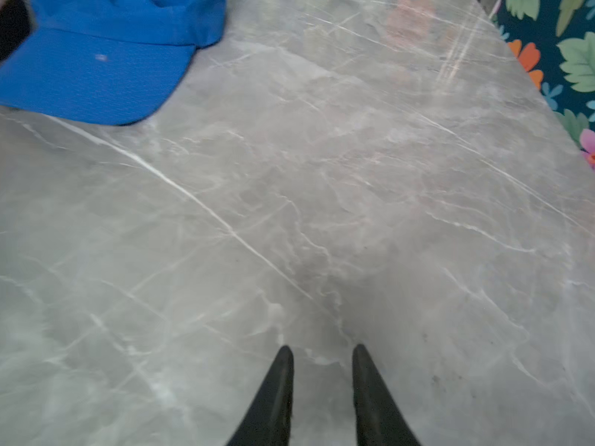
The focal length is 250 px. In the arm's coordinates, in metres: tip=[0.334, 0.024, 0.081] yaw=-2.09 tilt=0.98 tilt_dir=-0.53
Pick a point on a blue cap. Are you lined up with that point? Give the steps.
Blue cap: at (99, 67)
Going straight down, the gripper lands at: (315, 360)
Error right in the picture ≈ -0.190 m
Error up in the picture ≈ 0.212 m
Picture right, in the arm's axes = (cos(yaw), sin(yaw)) = (cos(-2.09), sin(-2.09)) = (-0.496, -0.868)
Picture up, in the arm's axes = (-sin(yaw), cos(yaw)) = (0.868, -0.496)
Move = error right × picture right + error up × picture up = -0.190 × (-0.496, -0.868) + 0.212 × (0.868, -0.496) = (0.278, 0.060) m
Target = tip + move = (0.334, 0.024) + (0.278, 0.060) = (0.612, 0.084) m
Distance to move = √(0.278² + 0.060²) = 0.284 m
Lined up (within 0.02 m)? 0.284 ≥ 0.02, so no
